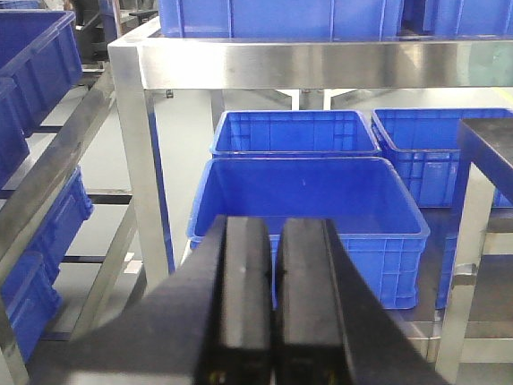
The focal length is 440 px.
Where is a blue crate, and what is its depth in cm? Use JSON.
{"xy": [271, 133], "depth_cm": 134.9}
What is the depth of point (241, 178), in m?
1.028
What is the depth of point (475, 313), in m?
0.821
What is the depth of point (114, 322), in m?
0.071
